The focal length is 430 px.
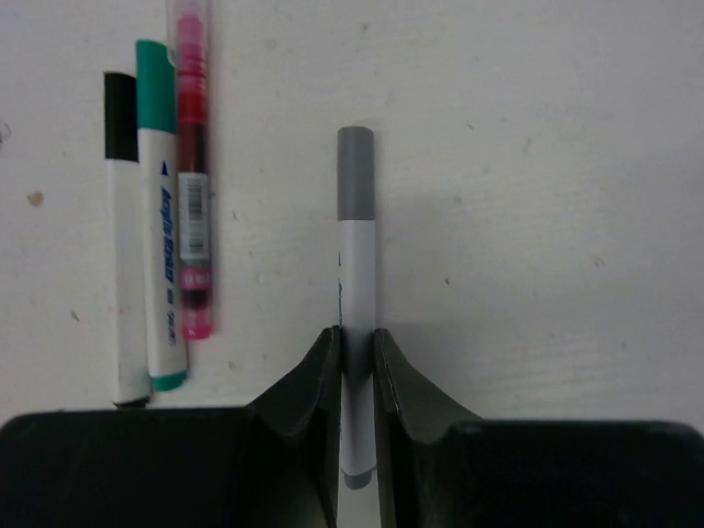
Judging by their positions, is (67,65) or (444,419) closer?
(444,419)

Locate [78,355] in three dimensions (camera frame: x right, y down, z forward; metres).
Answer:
(-0.111, 0.033, 0.168)

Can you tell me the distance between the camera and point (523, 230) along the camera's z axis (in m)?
0.148

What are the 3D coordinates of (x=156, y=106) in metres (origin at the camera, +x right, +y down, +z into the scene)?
(-0.071, -0.057, 0.148)

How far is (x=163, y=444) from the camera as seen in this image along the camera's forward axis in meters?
0.033

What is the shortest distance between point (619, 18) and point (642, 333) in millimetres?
105

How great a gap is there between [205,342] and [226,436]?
137 mm

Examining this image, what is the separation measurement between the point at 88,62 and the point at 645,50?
19.6cm

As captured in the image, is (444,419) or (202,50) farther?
(202,50)

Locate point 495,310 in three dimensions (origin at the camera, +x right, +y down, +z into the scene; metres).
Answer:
(0.047, 0.014, 0.151)

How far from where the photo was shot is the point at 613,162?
0.143 meters

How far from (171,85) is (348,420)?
0.429ft

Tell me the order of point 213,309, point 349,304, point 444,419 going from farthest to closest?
1. point 213,309
2. point 349,304
3. point 444,419

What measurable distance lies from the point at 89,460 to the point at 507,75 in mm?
155

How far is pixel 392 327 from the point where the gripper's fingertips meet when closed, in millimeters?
14

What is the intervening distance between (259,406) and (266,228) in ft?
0.287

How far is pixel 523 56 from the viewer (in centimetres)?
14.4

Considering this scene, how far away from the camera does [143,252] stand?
157mm

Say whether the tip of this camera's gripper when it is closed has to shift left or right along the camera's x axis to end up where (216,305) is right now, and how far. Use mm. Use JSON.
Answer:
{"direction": "left", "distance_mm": 52}

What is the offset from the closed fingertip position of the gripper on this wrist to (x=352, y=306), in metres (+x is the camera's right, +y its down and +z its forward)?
(-0.001, -0.007, -0.010)

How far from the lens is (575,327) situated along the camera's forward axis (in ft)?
0.486

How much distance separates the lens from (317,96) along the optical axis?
0.497 feet

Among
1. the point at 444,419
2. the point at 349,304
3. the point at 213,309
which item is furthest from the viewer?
the point at 213,309

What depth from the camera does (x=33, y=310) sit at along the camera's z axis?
169mm

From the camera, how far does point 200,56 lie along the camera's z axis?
14.9cm

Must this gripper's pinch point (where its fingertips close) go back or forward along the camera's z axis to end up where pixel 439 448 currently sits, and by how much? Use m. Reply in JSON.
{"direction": "back", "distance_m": 0.108}

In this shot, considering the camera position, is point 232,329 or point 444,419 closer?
point 444,419
